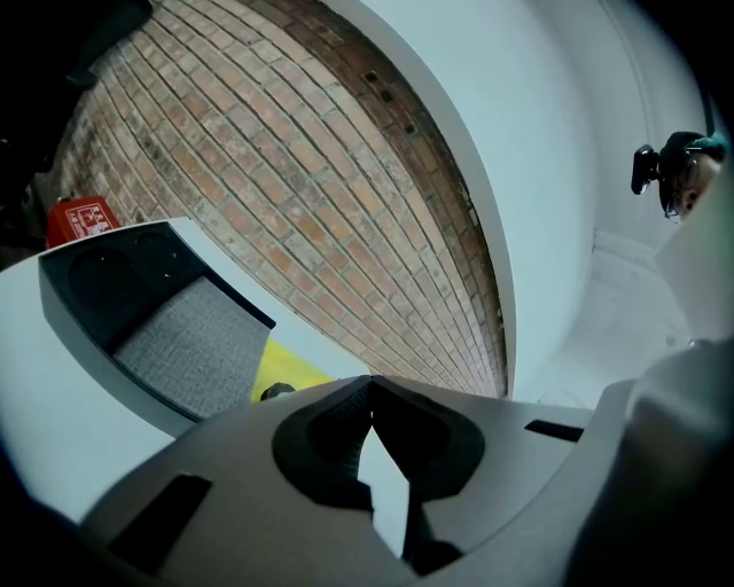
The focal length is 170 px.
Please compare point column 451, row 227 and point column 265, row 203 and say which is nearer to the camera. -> Point column 265, row 203.
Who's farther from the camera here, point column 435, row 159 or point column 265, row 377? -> Point column 435, row 159.
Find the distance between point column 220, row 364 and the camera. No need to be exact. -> About 15 cm.
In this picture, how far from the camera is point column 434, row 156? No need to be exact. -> About 41 cm.
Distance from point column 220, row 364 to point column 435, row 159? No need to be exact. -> About 65 cm.
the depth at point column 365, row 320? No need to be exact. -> About 58 cm.
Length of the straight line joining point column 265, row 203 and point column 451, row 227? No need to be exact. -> About 55 cm.
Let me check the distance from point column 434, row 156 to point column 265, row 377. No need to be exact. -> About 67 cm.
